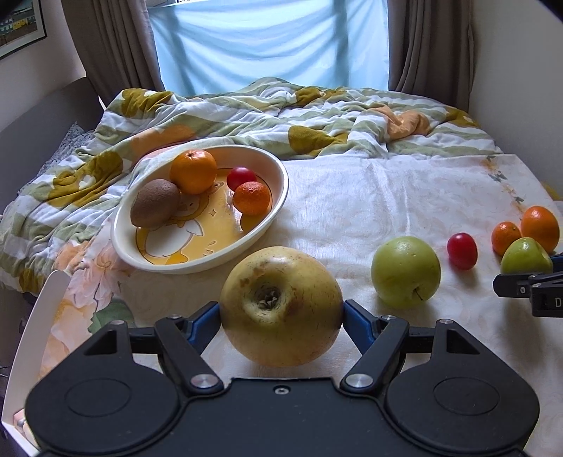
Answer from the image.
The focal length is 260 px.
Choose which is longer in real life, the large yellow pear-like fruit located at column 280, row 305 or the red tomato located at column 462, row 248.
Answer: the large yellow pear-like fruit
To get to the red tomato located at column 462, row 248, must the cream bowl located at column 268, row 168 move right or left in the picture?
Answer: right
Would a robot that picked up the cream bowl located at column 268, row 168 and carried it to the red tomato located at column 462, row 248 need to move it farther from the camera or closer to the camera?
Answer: closer
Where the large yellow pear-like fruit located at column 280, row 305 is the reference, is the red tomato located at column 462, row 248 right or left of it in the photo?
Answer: right
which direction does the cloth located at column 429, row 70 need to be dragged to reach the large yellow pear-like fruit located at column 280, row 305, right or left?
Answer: left
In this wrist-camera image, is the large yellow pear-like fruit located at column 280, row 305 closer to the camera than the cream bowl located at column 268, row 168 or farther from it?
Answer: closer
